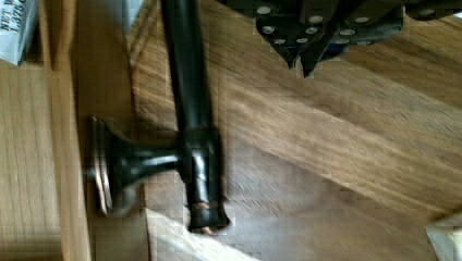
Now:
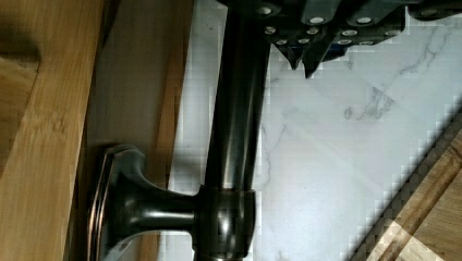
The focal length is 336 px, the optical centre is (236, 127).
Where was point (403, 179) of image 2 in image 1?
hidden
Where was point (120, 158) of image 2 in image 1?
on the gripper
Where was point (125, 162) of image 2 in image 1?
on the gripper
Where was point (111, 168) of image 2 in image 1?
on the gripper
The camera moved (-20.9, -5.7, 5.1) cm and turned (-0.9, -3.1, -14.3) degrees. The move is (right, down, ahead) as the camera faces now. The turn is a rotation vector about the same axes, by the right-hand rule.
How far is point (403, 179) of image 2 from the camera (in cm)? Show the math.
Match in image 1: hidden, so can't triangulate
Depth by eye ≈ 22.0 cm
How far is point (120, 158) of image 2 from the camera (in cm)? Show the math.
Match in image 1: it moves with the camera, so can't triangulate
Depth by eye ≈ 13.4 cm
